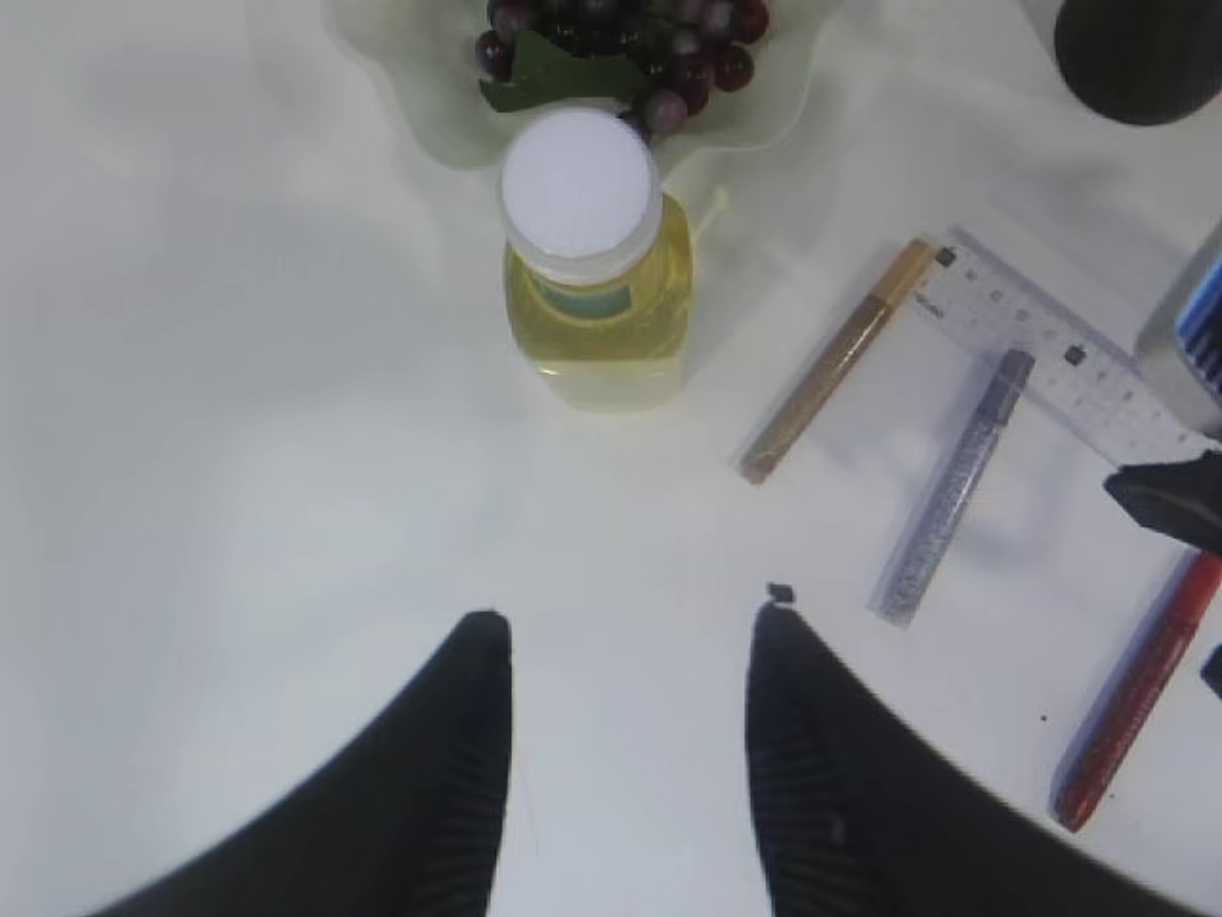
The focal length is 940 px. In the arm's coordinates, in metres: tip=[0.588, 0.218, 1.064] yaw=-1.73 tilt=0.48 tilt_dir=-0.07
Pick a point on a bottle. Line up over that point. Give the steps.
Bottle: pixel (600, 243)
Where the gripper would land: (652, 575)
Offset right in the image: about -0.011 m
Offset up in the image: about 0.087 m
Image right, in the arm's axes = (cos(yaw), sin(yaw)) = (cos(-1.73), sin(-1.73)) = (-0.159, -0.987)
Image up, in the arm's axes = (-sin(yaw), cos(yaw)) = (0.987, -0.159)
Move = offset right * image right + offset up * image up = -0.011 * (-0.159, -0.987) + 0.087 * (0.987, -0.159) = (0.088, -0.003) m
Goal = tip + move = (0.588, 0.218) + (0.088, -0.003) = (0.676, 0.215) m
Distance to move = sqrt(0.088^2 + (-0.003)^2) = 0.088 m
Lined up already (within 0.02 m)? 0.088 >= 0.02, so no
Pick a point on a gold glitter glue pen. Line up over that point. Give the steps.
Gold glitter glue pen: pixel (871, 316)
Where the gripper would land: (652, 575)
Offset right in the image: about 0.096 m
Offset up in the image: about 0.115 m
Image right, in the arm's axes = (cos(yaw), sin(yaw)) = (cos(-1.73), sin(-1.73)) = (-0.159, -0.987)
Image up, in the arm's axes = (-sin(yaw), cos(yaw)) = (0.987, -0.159)
Move = offset right * image right + offset up * image up = 0.096 * (-0.159, -0.987) + 0.115 * (0.987, -0.159) = (0.098, -0.113) m
Goal = tip + move = (0.588, 0.218) + (0.098, -0.113) = (0.686, 0.105) m
Distance to move = sqrt(0.098^2 + (-0.113)^2) = 0.150 m
Lined up already (within 0.02 m)? 0.150 >= 0.02, so no
